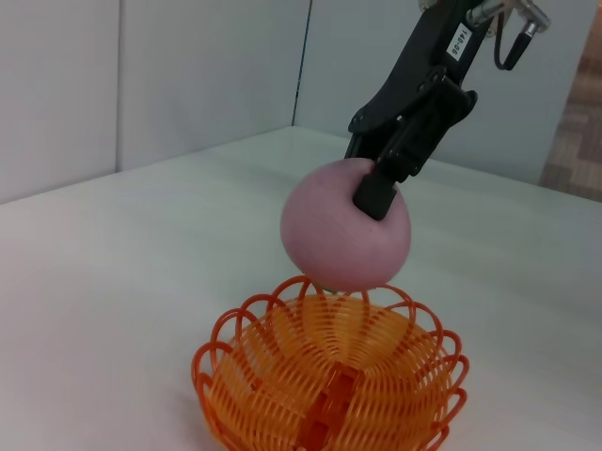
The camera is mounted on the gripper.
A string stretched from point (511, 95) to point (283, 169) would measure 32.7cm.
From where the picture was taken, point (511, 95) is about 75.8cm away.
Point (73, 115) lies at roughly 51.6cm from the camera.
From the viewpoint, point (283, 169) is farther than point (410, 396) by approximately 37.8cm.
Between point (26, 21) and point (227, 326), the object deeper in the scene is point (26, 21).
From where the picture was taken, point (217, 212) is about 52.4cm away.
